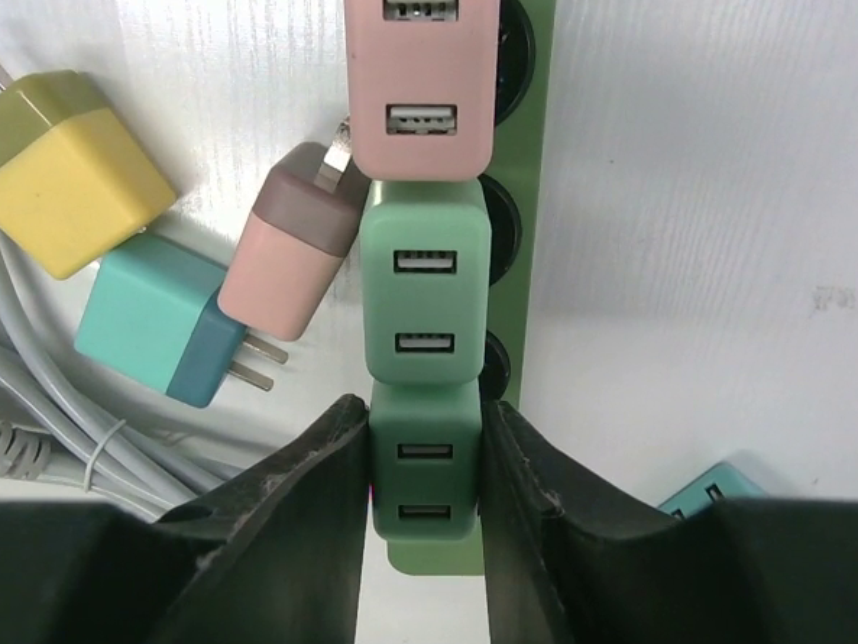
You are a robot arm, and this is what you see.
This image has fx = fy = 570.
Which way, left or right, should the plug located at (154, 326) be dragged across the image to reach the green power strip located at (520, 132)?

Right

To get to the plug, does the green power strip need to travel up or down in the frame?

Down

